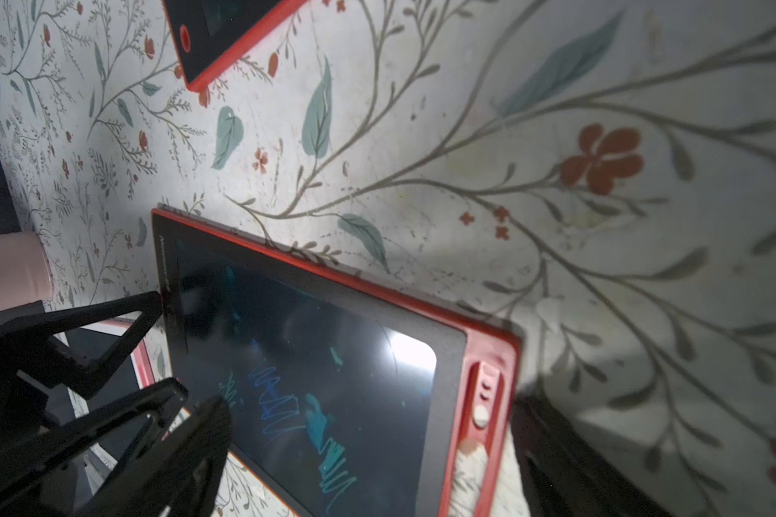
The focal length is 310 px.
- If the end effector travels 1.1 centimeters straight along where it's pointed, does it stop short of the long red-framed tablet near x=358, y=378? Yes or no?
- yes
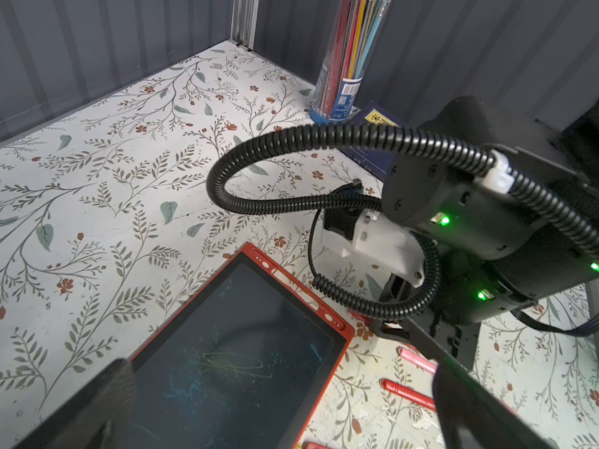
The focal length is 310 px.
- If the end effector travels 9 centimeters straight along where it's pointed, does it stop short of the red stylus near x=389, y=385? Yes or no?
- yes
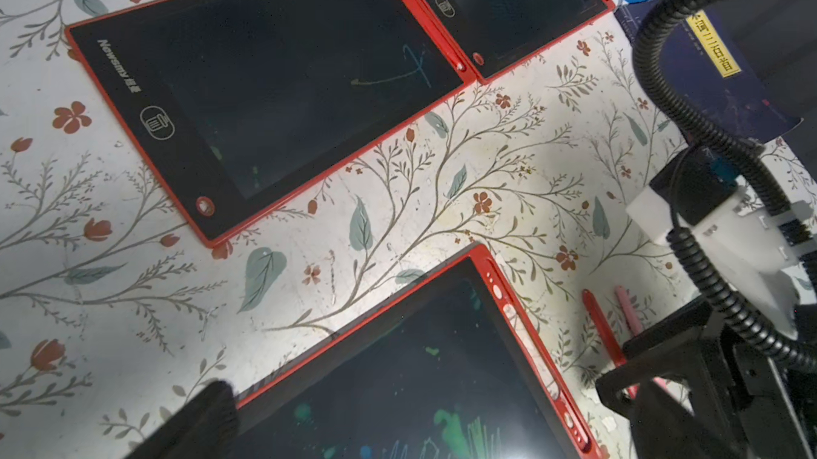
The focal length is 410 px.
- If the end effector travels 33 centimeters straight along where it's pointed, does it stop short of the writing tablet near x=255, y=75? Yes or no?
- no
